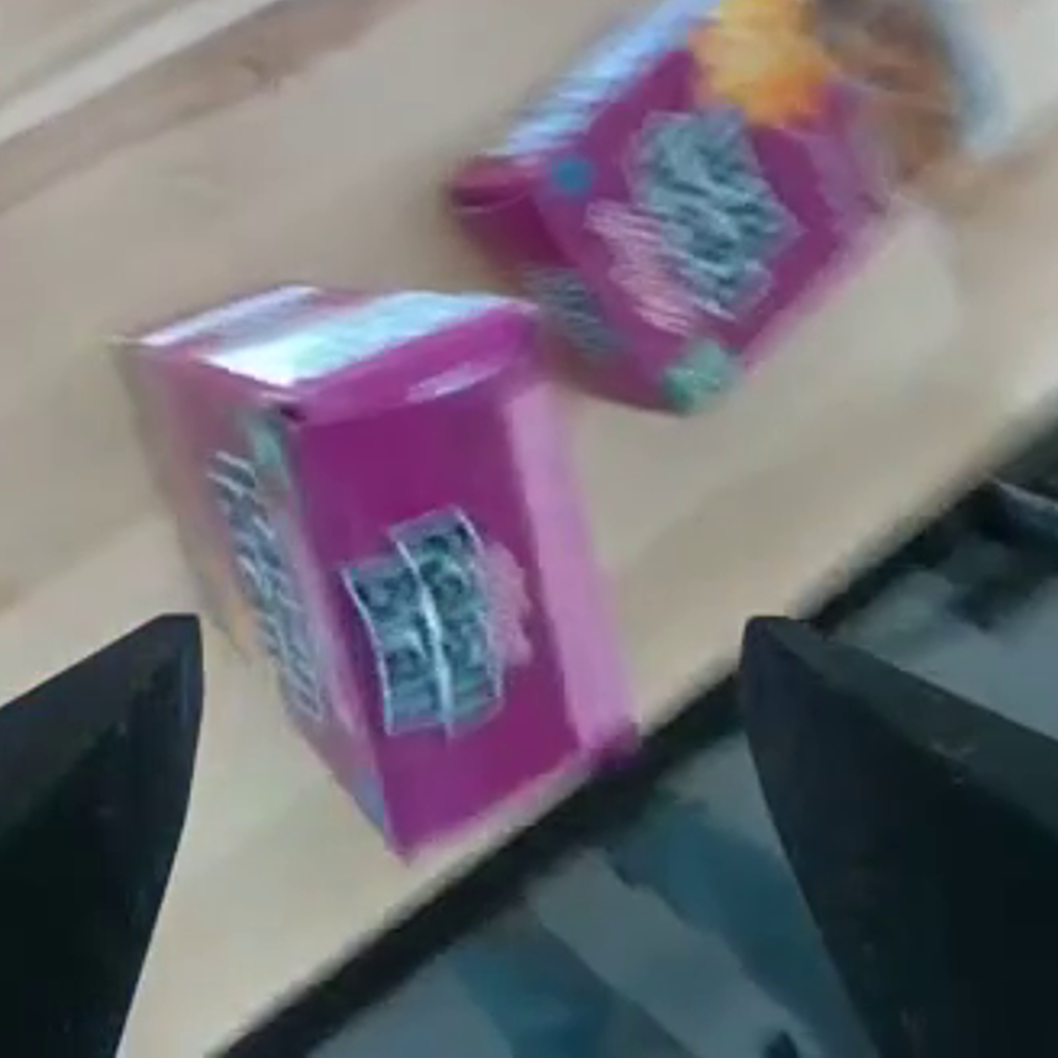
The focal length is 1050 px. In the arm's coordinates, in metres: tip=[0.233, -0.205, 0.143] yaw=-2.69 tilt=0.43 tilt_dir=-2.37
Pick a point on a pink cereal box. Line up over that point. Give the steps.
Pink cereal box: pixel (353, 424)
Where the gripper would land: (369, 583)
Offset right in the picture ≈ -0.002 m
Offset up in the picture ≈ 0.021 m
Picture right, in the arm's axes = (cos(yaw), sin(yaw)) = (cos(-2.69), sin(-2.69)) = (-0.900, -0.436)
Picture up, in the arm's axes = (-sin(yaw), cos(yaw)) = (0.436, -0.900)
Move = offset right × picture right + offset up × picture up = -0.002 × (-0.900, -0.436) + 0.021 × (0.436, -0.900) = (0.011, -0.018) m
Target = tip + move = (0.233, -0.205) + (0.011, -0.018) = (0.244, -0.223) m
Length of the move = √(0.011² + (-0.018)²) = 0.021 m
Already lined up (within 0.02 m)? 0.021 ≥ 0.02, so no
